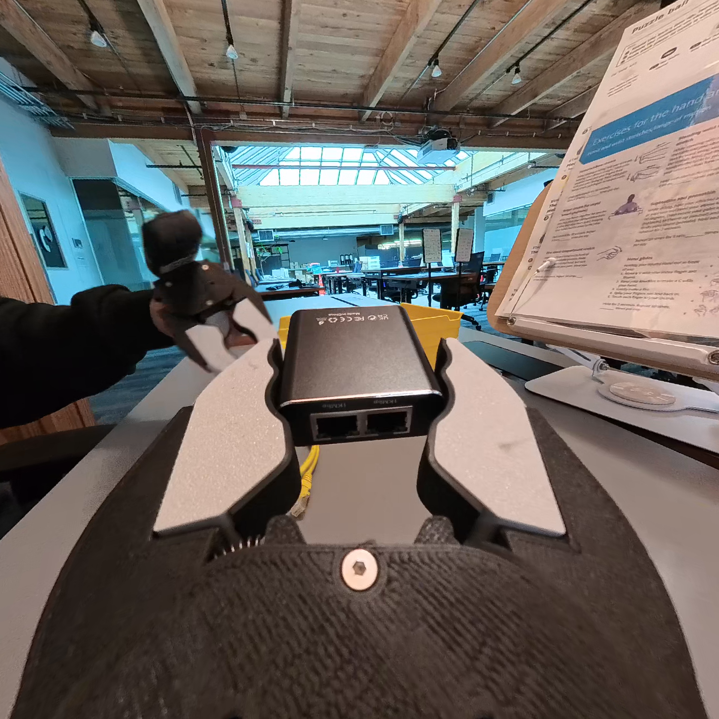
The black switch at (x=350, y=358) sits 112 mm from the camera.
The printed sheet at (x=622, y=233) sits 328 mm from the camera.
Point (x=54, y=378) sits 355 mm from the camera.
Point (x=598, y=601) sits 50 mm from the camera.
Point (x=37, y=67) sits 3379 mm from the camera.
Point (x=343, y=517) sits 237 mm from the camera.
